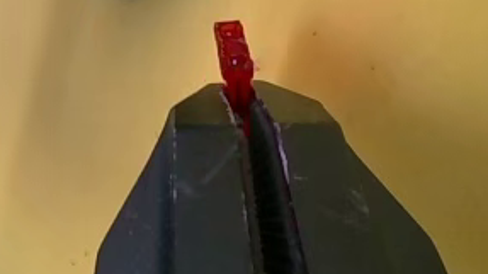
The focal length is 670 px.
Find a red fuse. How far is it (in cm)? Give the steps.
Position in the image: (237, 67)
Endpoints: (228, 22), (247, 121)
Span in the image = √((247 - 228)² + (121 - 22)²) = 101 px
Actual span ≈ 1.7 cm
Distance = focal length × actual span / span in the image = 670 × 1.7 / 101 = 11.3 cm
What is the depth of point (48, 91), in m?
0.183
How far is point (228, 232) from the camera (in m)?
0.064
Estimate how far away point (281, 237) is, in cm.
6.9
